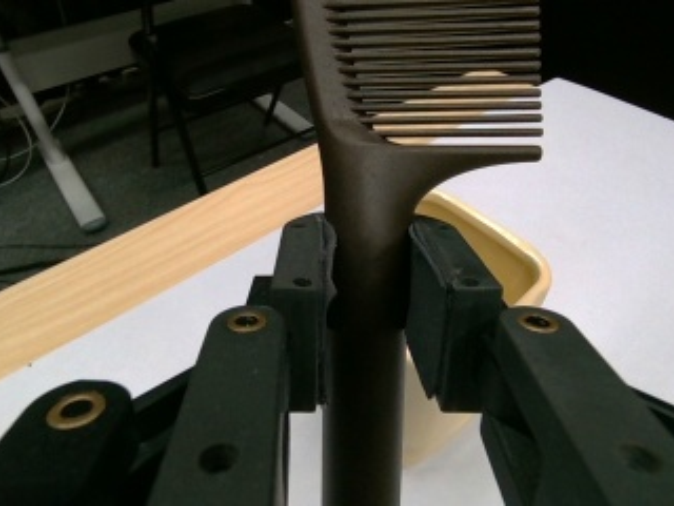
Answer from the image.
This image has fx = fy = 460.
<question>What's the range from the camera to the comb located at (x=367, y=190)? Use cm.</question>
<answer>The depth is 9.7 cm.</answer>
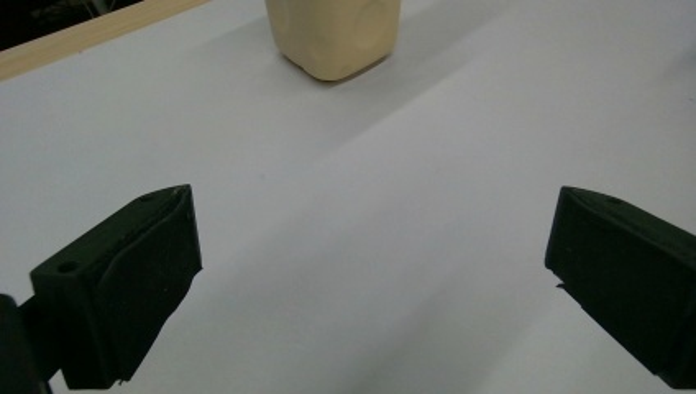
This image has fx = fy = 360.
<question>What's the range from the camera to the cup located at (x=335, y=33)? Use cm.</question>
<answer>The depth is 23.6 cm.</answer>
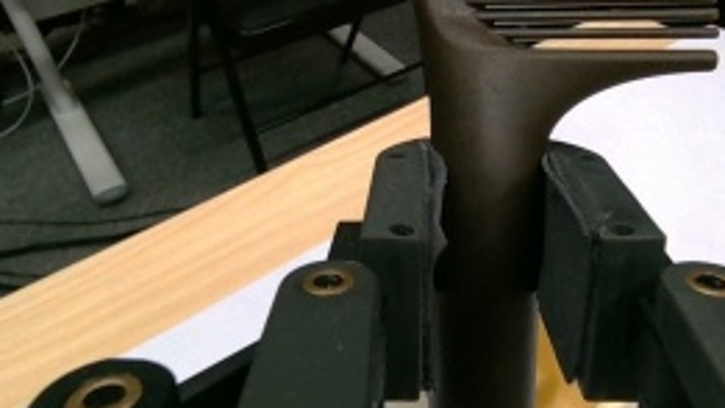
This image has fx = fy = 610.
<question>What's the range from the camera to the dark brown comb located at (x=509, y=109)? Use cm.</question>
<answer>The depth is 9.4 cm.</answer>
